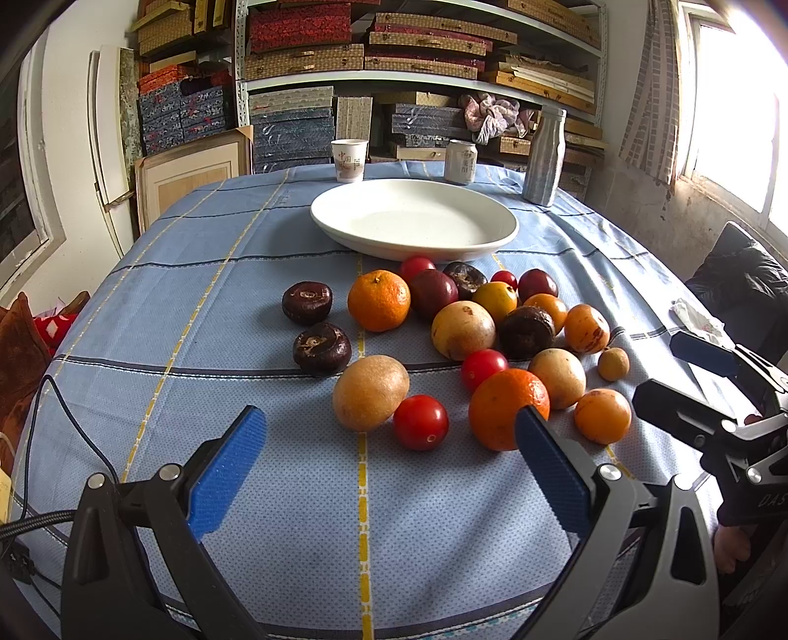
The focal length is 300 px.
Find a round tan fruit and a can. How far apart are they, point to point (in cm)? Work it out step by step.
Round tan fruit: at (370, 390), depth ≈ 15.1 cm
Can: at (461, 154), depth ≈ 52.5 cm
Gap in the image plane ≈ 40.3 cm
Depth gap = 52.5 - 15.1 = 37.4 cm
Total distance = √(gap in the image plane² + depth gap²) = √(40.3² + 37.4²) = 55.0 cm
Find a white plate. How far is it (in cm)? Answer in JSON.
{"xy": [381, 218], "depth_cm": 39.2}
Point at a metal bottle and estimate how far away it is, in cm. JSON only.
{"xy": [548, 147], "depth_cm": 45.0}
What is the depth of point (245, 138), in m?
1.032
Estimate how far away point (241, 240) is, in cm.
35.1
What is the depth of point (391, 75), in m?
1.010
